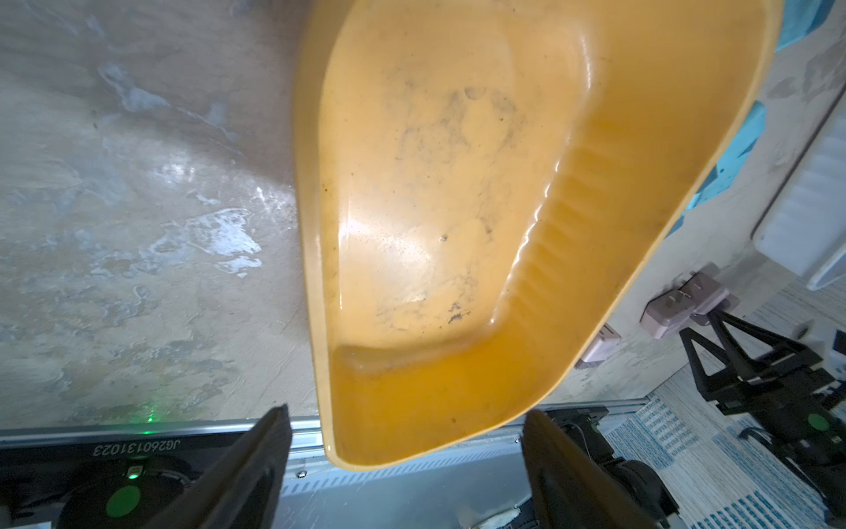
How far are the tips of the gripper jaws from the yellow tub @ (512, 136)? Give it in mm. No need to be exact. -> 135 millimetres
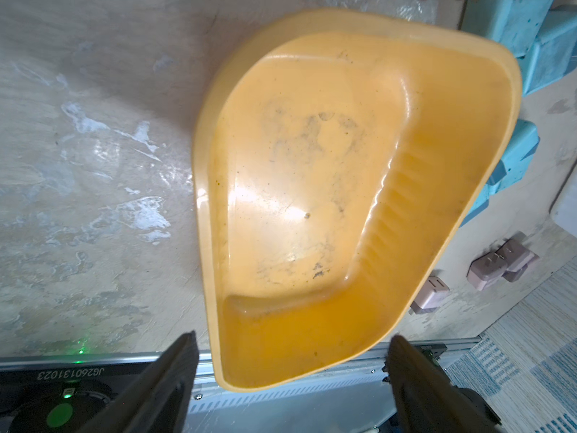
How far are the tips of the gripper jaws from the yellow tub @ (357, 118)? Give it in mm. No need to be exact. -> 135 millimetres
